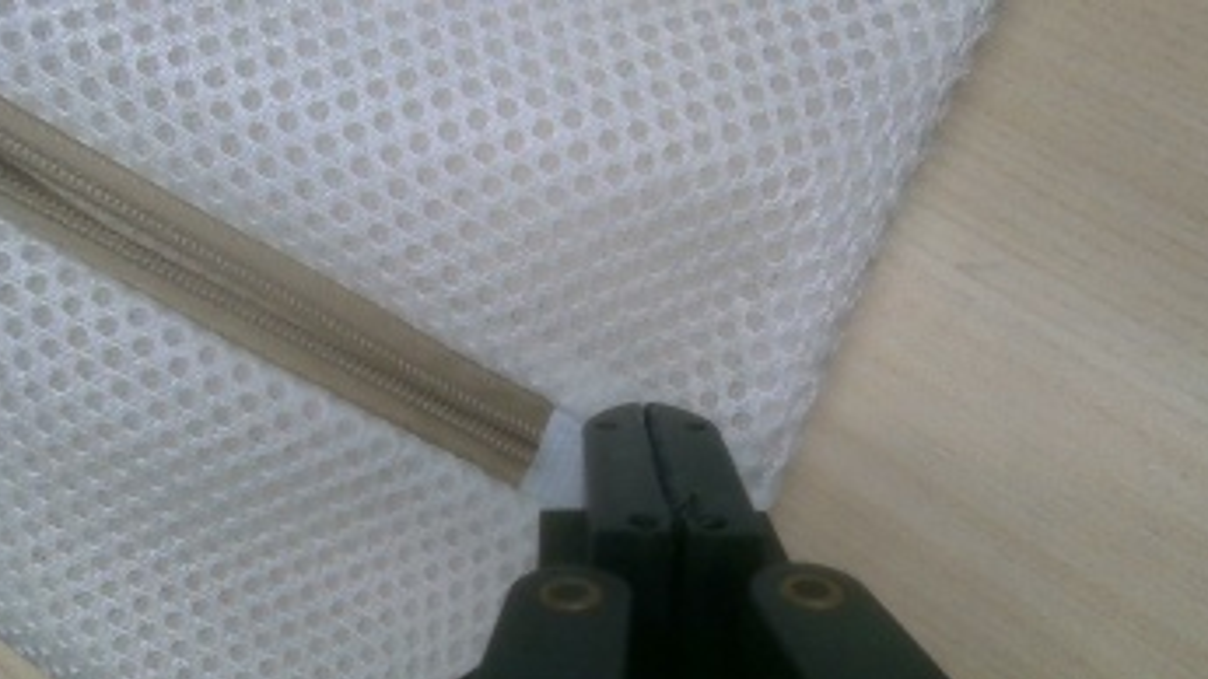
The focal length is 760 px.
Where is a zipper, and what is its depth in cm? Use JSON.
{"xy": [516, 432], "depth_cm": 10.0}
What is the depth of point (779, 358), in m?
0.111
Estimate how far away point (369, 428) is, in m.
0.113
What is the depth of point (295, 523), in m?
0.118
